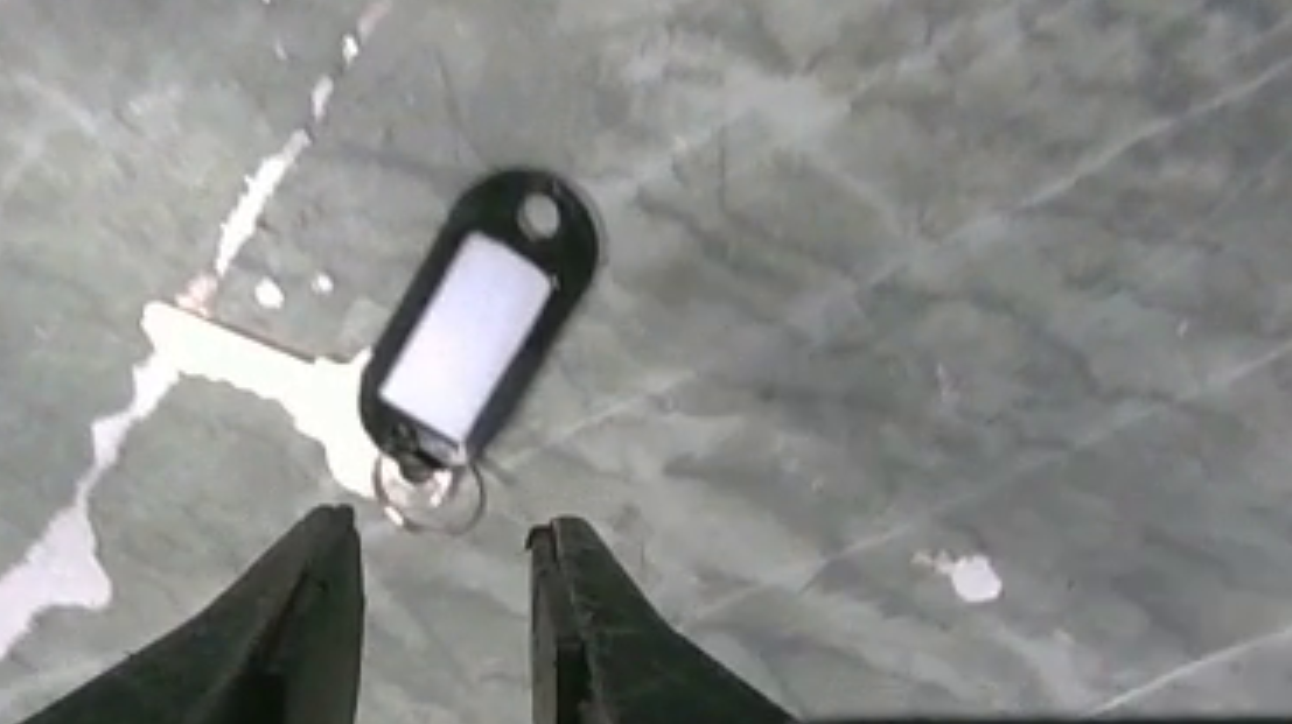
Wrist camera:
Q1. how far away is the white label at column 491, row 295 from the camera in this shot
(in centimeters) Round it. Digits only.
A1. 20

